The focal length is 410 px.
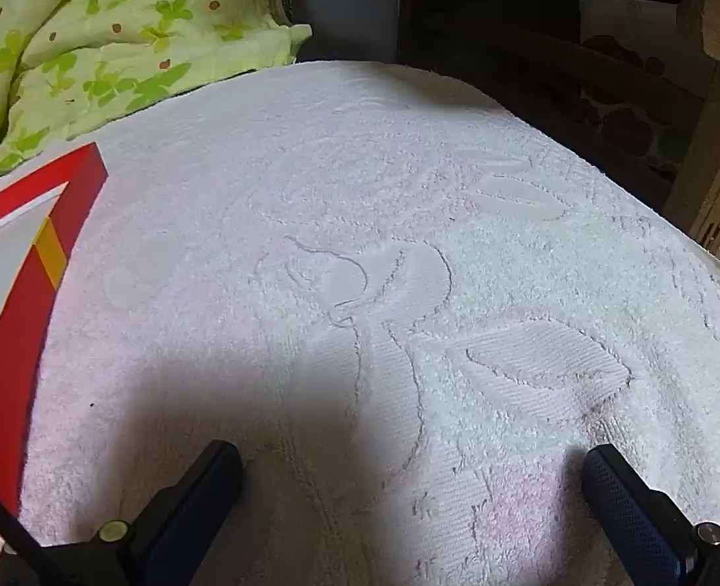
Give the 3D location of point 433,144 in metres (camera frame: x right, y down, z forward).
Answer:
(0.044, -0.094, 0.241)

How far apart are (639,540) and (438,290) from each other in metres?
0.107

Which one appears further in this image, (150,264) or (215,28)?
(215,28)

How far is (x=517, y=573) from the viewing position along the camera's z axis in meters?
0.077

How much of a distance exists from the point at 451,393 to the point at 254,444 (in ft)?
0.199

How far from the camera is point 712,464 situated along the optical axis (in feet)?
0.282

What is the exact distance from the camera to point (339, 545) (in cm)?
8.9

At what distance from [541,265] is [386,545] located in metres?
0.122

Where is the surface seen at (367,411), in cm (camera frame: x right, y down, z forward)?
(0.2, 3.4, 11.5)

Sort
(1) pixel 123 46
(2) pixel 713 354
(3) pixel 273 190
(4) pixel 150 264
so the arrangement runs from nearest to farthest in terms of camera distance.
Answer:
(2) pixel 713 354 → (4) pixel 150 264 → (3) pixel 273 190 → (1) pixel 123 46

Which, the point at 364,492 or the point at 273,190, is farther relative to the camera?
the point at 273,190

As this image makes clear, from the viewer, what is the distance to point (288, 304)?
149 mm

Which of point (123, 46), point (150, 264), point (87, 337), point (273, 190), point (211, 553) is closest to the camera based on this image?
point (211, 553)

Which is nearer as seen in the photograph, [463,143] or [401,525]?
[401,525]

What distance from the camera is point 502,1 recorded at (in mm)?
599

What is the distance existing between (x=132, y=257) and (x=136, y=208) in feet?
0.172

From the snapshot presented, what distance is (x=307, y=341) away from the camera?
13.6 centimetres

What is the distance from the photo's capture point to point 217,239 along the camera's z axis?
185mm

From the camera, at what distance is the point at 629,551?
0.203ft

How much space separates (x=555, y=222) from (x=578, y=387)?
3.69 inches

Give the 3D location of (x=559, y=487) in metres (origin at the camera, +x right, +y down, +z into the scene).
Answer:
(0.053, 0.052, 0.091)

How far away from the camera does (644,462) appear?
0.091 metres

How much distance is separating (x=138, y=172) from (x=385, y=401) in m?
0.259
